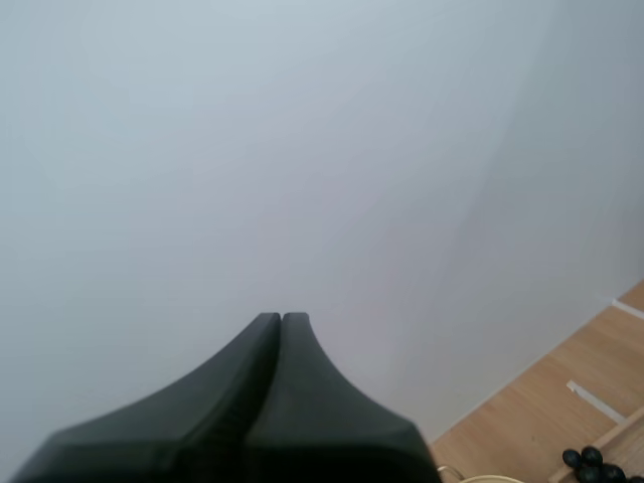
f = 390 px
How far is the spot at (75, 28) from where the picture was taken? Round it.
32 centimetres
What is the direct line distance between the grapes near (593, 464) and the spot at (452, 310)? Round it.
23 centimetres
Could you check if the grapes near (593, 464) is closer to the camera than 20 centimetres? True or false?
false
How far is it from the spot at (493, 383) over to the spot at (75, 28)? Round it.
69 centimetres
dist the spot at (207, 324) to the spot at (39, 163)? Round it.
22 centimetres
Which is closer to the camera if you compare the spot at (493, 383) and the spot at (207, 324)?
the spot at (207, 324)
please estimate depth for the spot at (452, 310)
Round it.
54 centimetres
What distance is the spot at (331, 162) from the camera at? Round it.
42 centimetres
